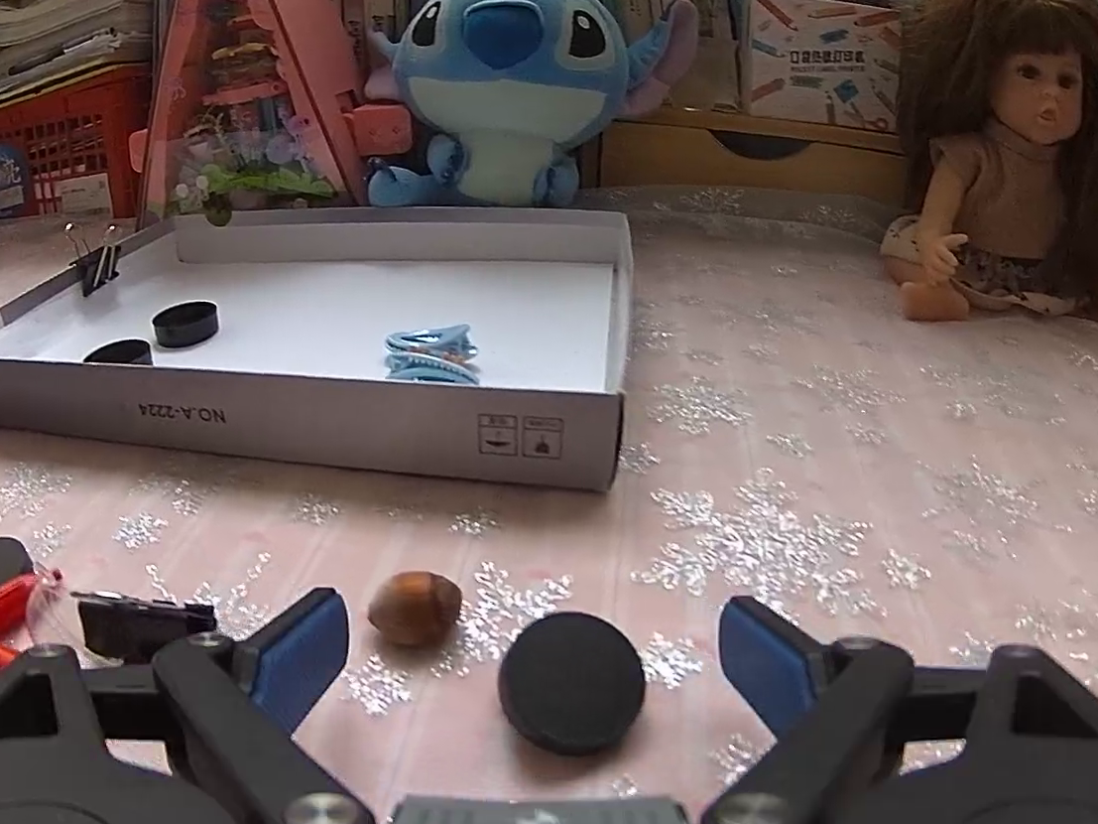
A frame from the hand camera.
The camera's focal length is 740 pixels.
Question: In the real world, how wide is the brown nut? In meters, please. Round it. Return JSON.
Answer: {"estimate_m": 0.02}

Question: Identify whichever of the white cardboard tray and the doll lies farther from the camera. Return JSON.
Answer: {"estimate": "doll"}

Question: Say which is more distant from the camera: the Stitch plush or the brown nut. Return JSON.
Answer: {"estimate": "Stitch plush"}

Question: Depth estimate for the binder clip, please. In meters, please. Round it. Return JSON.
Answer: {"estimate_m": 0.37}

